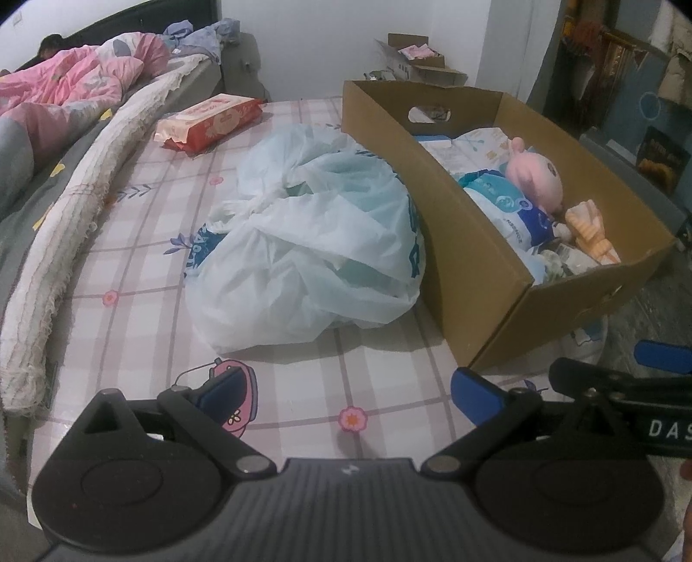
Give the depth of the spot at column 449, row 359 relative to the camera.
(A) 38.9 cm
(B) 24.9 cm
(B)
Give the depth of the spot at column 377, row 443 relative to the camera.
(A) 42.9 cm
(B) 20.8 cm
(B)
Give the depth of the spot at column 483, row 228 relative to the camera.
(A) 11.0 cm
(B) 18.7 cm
(B)
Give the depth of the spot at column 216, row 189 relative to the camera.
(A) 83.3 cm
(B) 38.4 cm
(B)
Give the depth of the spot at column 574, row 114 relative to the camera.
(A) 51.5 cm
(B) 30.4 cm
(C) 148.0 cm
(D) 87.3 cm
(C)
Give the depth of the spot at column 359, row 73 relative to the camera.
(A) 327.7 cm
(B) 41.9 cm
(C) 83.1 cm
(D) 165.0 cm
(D)
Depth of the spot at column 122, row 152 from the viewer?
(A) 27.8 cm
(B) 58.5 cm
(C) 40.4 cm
(C)
